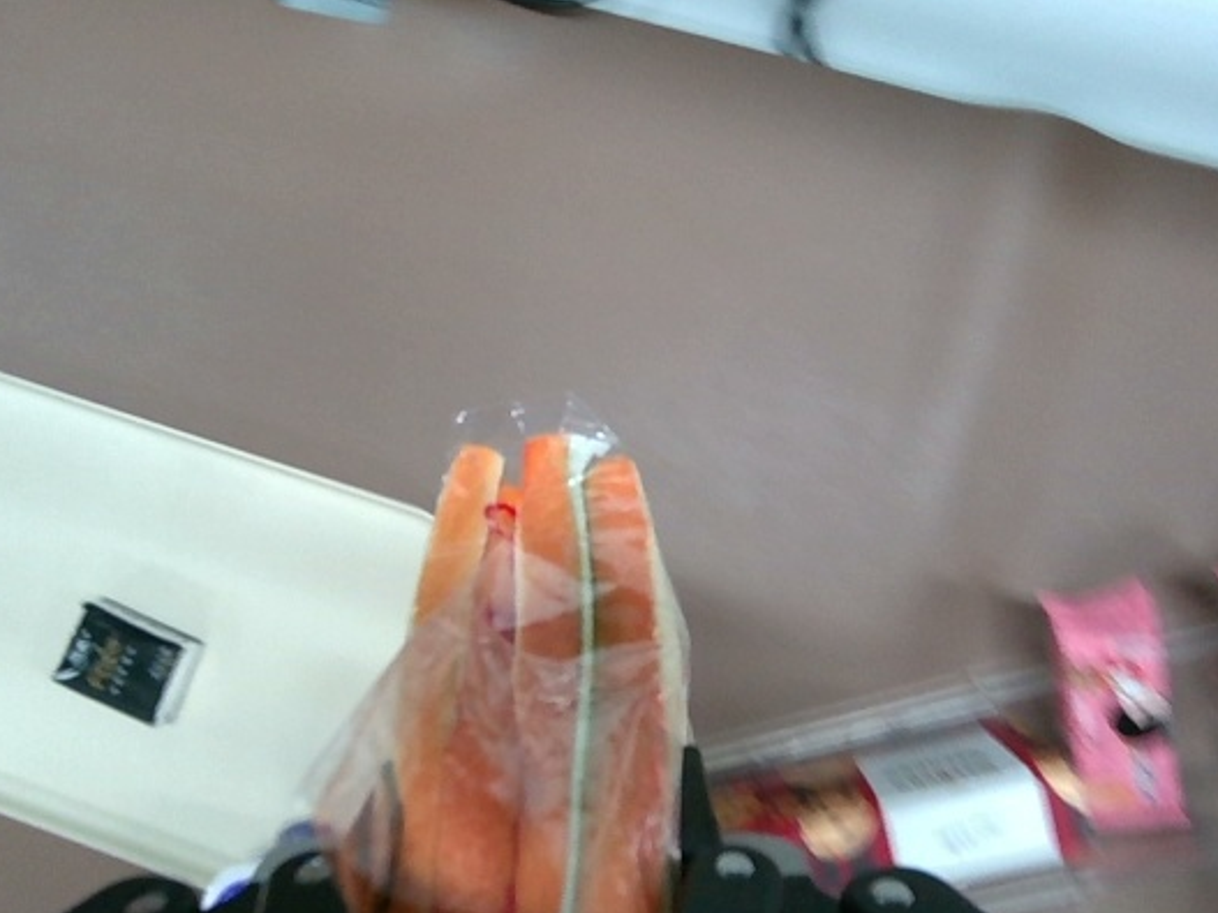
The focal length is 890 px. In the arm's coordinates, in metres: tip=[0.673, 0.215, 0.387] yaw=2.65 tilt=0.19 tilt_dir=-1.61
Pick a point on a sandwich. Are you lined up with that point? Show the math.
Sandwich: at (530, 733)
Where the gripper would land: (552, 785)
Gap right in the image: about 0.002 m
Gap up in the image: about 0.017 m
Image right, in the arm's axes = (cos(yaw), sin(yaw)) = (cos(2.65), sin(2.65)) = (-0.882, 0.472)
Image up, in the arm's axes = (-sin(yaw), cos(yaw)) = (-0.472, -0.882)
Move = gap right * image right + gap up * image up = 0.002 * (-0.882, 0.472) + 0.017 * (-0.472, -0.882) = (-0.010, -0.014) m
Goal = tip + move = (0.673, 0.215) + (-0.010, -0.014) = (0.663, 0.201) m
Length of the move = sqrt((-0.010)^2 + (-0.014)^2) = 0.017 m
Lined up (within 0.02 m)? 0.017 < 0.02, so yes
